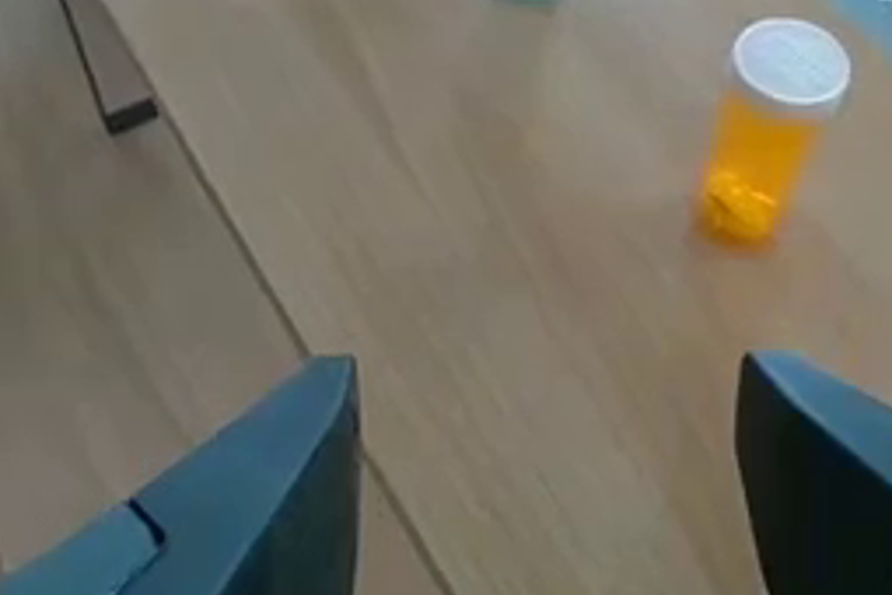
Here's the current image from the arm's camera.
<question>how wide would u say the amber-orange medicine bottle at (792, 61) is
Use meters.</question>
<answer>0.022m.</answer>
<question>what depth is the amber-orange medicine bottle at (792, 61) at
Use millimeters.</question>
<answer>257mm.</answer>
